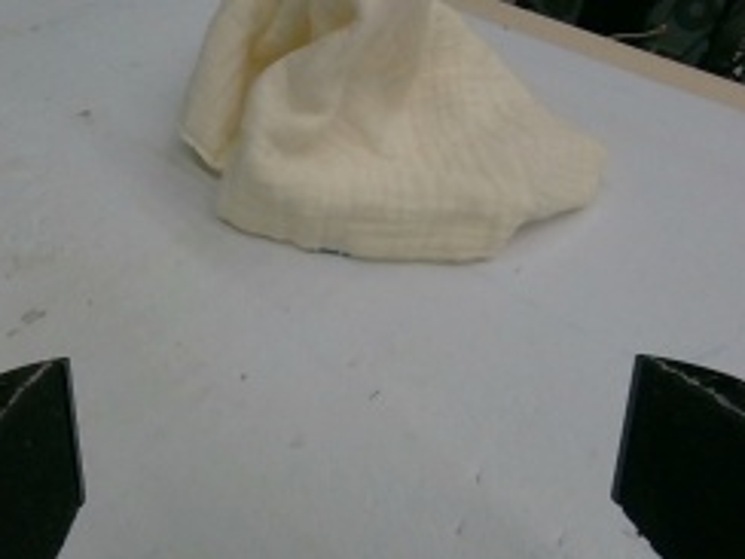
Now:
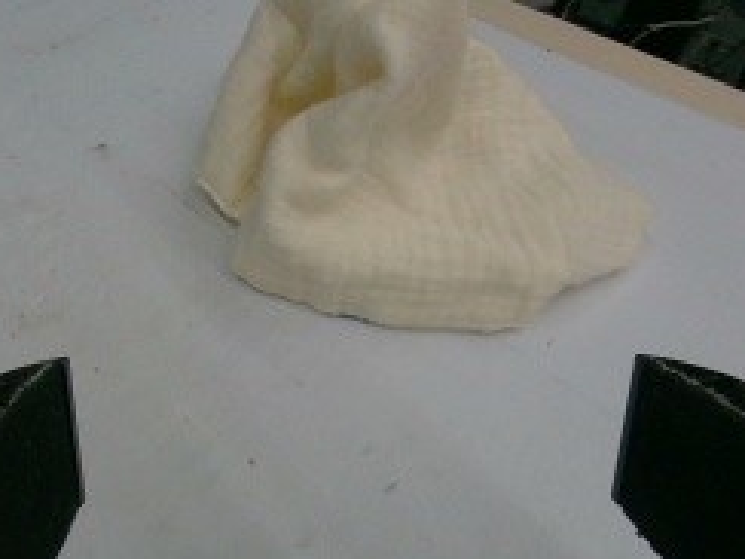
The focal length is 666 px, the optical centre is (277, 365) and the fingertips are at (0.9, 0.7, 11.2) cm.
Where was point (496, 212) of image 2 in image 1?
[463, 153]
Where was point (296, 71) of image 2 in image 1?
[273, 28]
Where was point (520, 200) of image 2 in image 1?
[485, 142]
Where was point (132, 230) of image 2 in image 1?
[119, 184]
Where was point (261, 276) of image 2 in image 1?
[244, 215]
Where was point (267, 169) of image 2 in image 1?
[248, 112]
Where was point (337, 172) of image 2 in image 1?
[314, 113]
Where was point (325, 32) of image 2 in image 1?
out of view
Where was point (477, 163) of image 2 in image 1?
[444, 114]
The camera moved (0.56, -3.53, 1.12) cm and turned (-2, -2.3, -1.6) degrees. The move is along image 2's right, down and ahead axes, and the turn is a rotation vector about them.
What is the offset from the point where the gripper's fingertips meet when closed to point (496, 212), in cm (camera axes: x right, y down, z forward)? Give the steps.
Same point in image 1: (463, 153)
Lens distortion: small
With the camera's turn undone = (463, 153) rotated by (2, 2.3, 1.6) degrees = (501, 130)
Disparity in y = 130 - 212 = -82 px
Pixels from centre = 130 - 365 = -235 px
Depth = (focal length * move down - pixels from centre * move ahead) / disparity = (666 * (-3.53) - (-235) * 1.12) / (-82) = (-2350.98 - (-263.2)) / (-82) = -2087.78 / (-82) = 25.5 cm
Right of the camera = (x - centre x) * depth / focal length = (496 - 277) * 25.5 / 666 = 8.4 cm
Down from the camera = (y - centre y) * depth / focal length = (212 - 365) * 25.5 / 666 = -5.9 cm
Offset = (right, down, depth) - fingertips = (8.4, -5.9, 25.5) - (0.9, 0.7, 11.2) = (7.5, -6.6, 14.3) cm
Between the fingers? no
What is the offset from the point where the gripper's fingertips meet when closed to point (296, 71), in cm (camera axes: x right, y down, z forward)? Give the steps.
Same point in image 1: (273, 28)
Lens distortion: small
With the camera's turn undone = (273, 28) rotated by (2, 2.3, 1.6) degrees = (310, -2)
Disparity in y = -2 - 71 = -73 px
Pixels from centre = -2 - 365 = -367 px
Depth = (focal length * move down - pixels from centre * move ahead) / disparity = (666 * (-3.53) - (-367) * 1.12) / (-73) = (-2350.98 - (-411.04)) / (-73) = -1939.94 / (-73) = 26.6 cm
Right of the camera = (x - centre x) * depth / focal length = (296 - 277) * 26.6 / 666 = 0.8 cm
Down from the camera = (y - centre y) * depth / focal length = (71 - 365) * 26.6 / 666 = -11.7 cm
Offset = (right, down, depth) - fingertips = (0.8, -11.7, 26.6) - (0.9, 0.7, 11.2) = (-0.1, -12.4, 15.4) cm
Between the fingers? no
